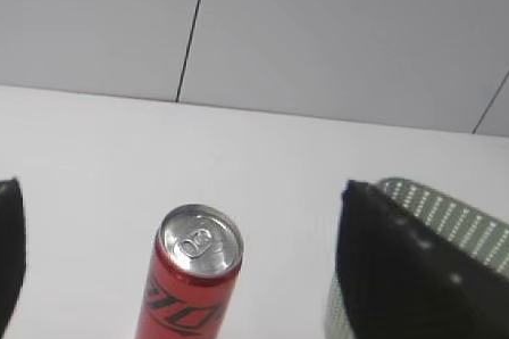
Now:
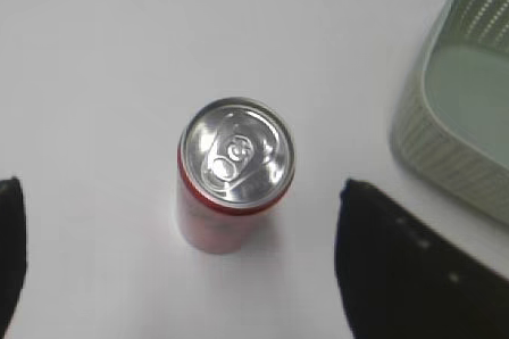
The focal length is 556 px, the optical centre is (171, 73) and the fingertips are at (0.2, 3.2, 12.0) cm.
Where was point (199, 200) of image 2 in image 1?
[169, 272]
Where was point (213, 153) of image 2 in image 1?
[183, 238]
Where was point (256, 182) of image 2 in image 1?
[213, 262]
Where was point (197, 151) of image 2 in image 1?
[171, 236]
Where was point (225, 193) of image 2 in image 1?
[191, 267]
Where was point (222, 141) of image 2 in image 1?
[190, 231]
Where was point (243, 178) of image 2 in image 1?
[204, 257]
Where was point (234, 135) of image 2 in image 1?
[199, 229]
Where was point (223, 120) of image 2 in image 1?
[192, 218]
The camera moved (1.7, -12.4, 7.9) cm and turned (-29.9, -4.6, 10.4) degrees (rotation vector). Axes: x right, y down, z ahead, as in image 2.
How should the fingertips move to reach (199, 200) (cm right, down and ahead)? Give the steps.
In image 1: (169, 272)
Lens distortion: small
Corrected for the turn = (169, 272) rotated by (29.9, 4.6, -10.4) degrees = (222, -32)
Parallax in y = -32 − 200 = -232 px
Pixels from centre = -32 − 73 = -105 px
Depth = (focal length × move down − pixels from centre × move ahead) ÷ parallax = (556 × (-12.4) − (-105) × 7.9) ÷ (-232) = (-6894.4 − (-829.5)) ÷ (-232) = -6064.9 ÷ (-232) = 26.1 cm
Right of the camera = (x − centre x) × depth ÷ focal length = (199 − 171) × 26.1 ÷ 556 = 1.3 cm
Down from the camera = (y − centre y) × depth ÷ focal length = (200 − 73) × 26.1 ÷ 556 = 6.0 cm
Offset = (right, down, depth) − fingertips = (1.3, 6.0, 26.1) − (0.2, 3.2, 12.0) = (1.1, 2.8, 14.1) cm
Would closing now pinch that exact spot? no
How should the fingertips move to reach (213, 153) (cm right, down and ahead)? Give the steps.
In image 1: (183, 238)
Lens distortion: small
Corrected for the turn = (183, 238) rotated by (29.9, 4.6, -10.4) degrees = (231, -67)
Parallax in y = -67 − 153 = -220 px
Pixels from centre = -67 − 73 = -140 px
Depth = (focal length × move down − pixels from centre × move ahead) ÷ parallax = (556 × (-12.4) − (-140) × 7.9) ÷ (-220) = (-6894.4 − (-1106)) ÷ (-220) = -5788.4 ÷ (-220) = 26.3 cm
Right of the camera = (x − centre x) × depth ÷ focal length = (213 − 171) × 26.3 ÷ 556 = 2.0 cm
Down from the camera = (y − centre y) × depth ÷ focal length = (153 − 73) × 26.3 ÷ 556 = 3.8 cm
Offset = (right, down, depth) − fingertips = (2.0, 3.8, 26.3) − (0.2, 3.2, 12.0) = (1.8, 0.6, 14.3) cm
Would closing now pinch that exact spot? no
